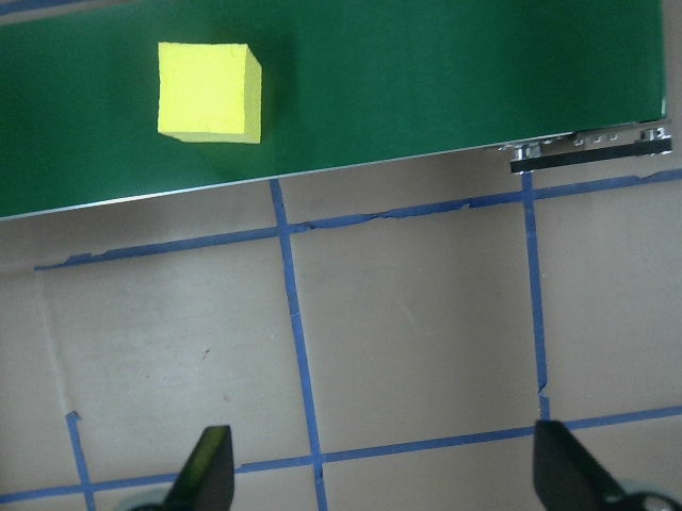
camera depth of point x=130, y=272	50.6 cm
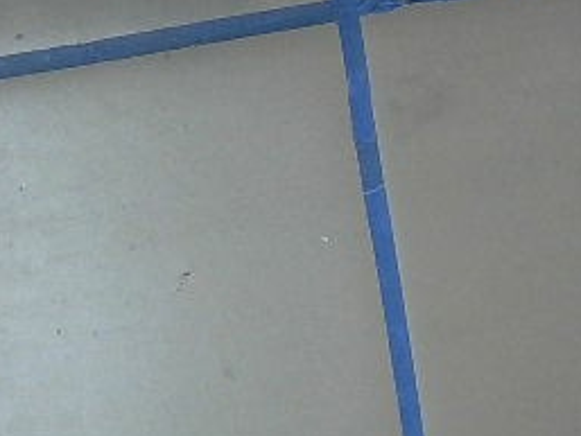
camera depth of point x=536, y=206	50.1 cm
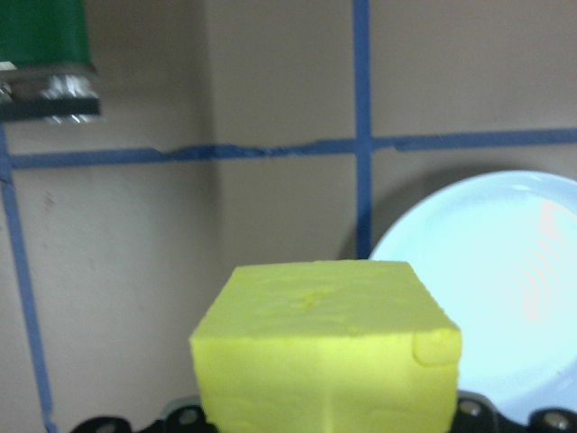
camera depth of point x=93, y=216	29.9 cm
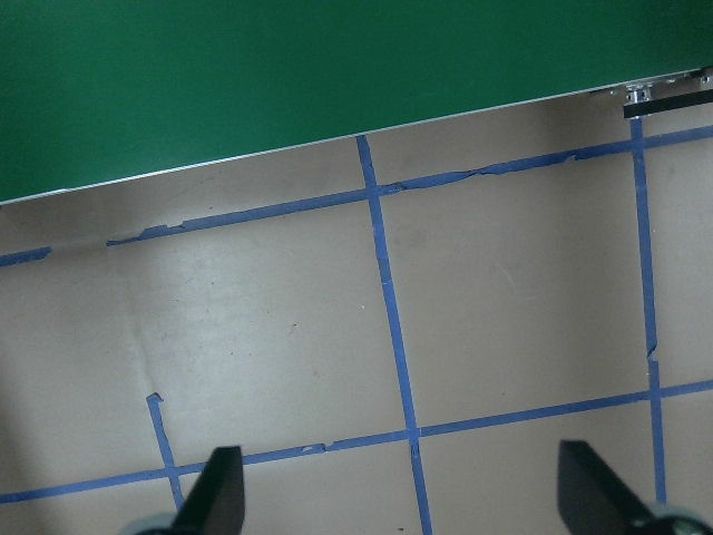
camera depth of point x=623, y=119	47.0 cm
